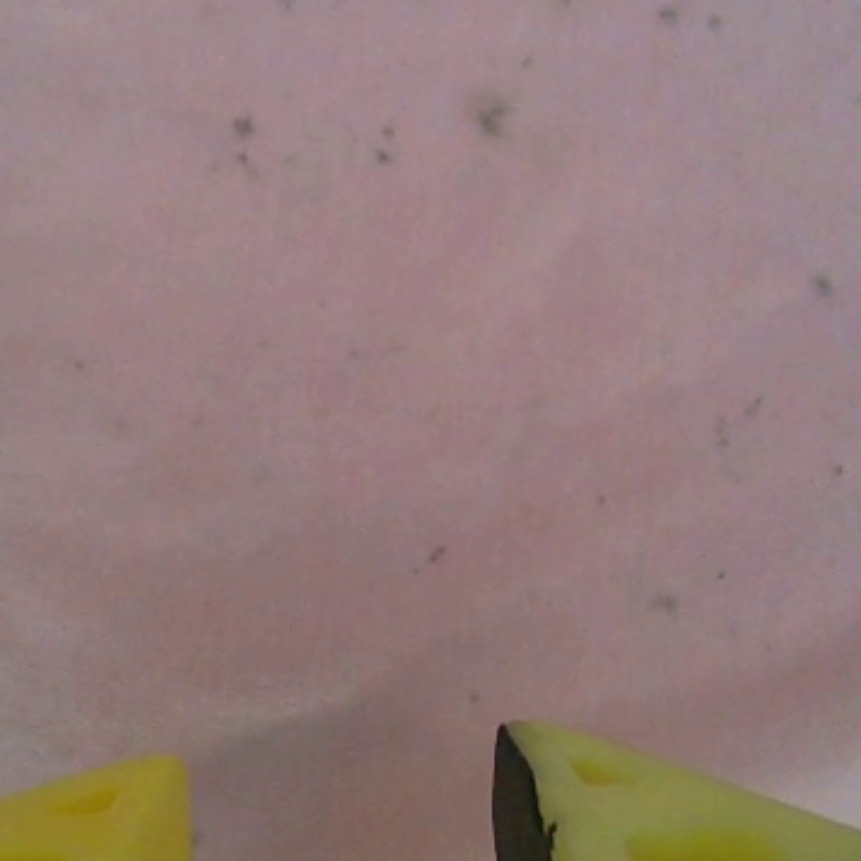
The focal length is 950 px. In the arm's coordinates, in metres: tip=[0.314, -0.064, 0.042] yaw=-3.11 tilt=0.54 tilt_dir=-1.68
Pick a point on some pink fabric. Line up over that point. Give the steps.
Pink fabric: at (365, 302)
Going straight down, the gripper lands at: (322, 706)
Gap right in the picture ≈ 0.006 m
Gap up in the picture ≈ 0.054 m
Picture right, in the arm's axes = (cos(yaw), sin(yaw)) = (cos(-3.11), sin(-3.11)) = (-1.000, -0.032)
Picture up, in the arm's axes = (-sin(yaw), cos(yaw)) = (0.032, -1.000)
Move = gap right × picture right + gap up × picture up = 0.006 × (-1.000, -0.032) + 0.054 × (0.032, -1.000) = (-0.004, -0.054) m
Goal = tip + move = (0.314, -0.064) + (-0.004, -0.054) = (0.310, -0.118) m
Length of the move = √((-0.004)² + (-0.054)²) = 0.054 m
Lined up to begin with (within 0.02 m)? 0.054 ≥ 0.02, so no
